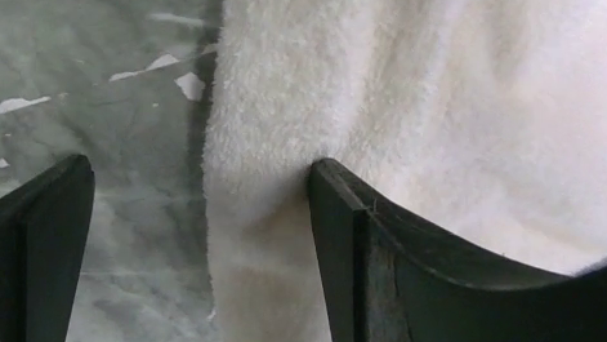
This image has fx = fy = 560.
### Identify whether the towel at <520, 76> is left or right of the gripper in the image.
right

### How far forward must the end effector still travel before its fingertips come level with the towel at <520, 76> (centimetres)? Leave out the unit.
2.5

